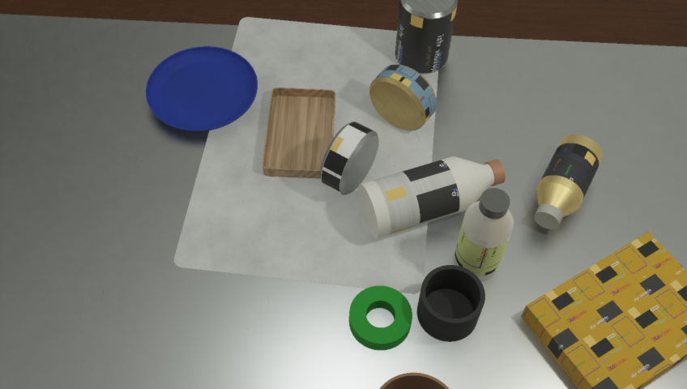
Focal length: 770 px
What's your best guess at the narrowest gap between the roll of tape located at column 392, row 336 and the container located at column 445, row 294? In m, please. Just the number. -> 0.008
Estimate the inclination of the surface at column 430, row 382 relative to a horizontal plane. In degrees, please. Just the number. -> 87
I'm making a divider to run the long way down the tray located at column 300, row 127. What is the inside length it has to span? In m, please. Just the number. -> 0.130
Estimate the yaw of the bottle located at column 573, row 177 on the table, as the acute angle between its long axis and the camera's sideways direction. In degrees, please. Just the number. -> 61
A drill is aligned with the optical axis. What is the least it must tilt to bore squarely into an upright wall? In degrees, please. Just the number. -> 56
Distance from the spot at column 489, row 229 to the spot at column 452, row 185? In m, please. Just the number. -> 0.098
